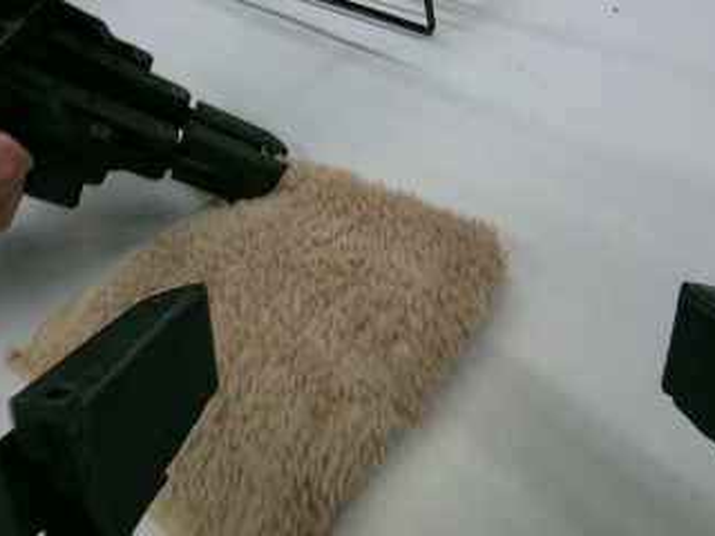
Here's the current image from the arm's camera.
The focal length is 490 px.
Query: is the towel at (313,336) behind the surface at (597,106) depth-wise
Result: no
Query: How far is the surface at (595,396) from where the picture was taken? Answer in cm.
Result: 13.6 cm
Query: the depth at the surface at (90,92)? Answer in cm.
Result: 17.0 cm
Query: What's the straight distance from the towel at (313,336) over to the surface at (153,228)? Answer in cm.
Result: 11.4 cm
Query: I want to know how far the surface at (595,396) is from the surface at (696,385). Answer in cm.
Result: 6.0 cm
